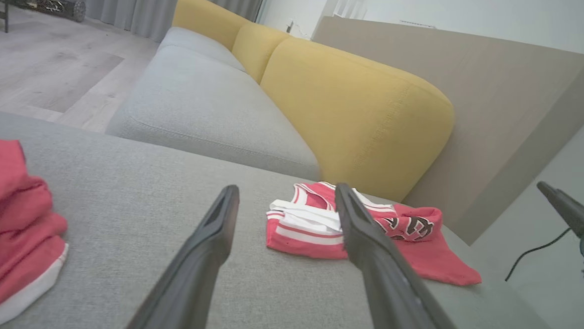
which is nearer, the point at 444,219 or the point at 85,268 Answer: The point at 85,268
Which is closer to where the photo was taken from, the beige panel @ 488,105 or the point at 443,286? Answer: The point at 443,286
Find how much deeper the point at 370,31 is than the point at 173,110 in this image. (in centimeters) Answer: 70.4 cm
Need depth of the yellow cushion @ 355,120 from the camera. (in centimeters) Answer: 73.9 cm
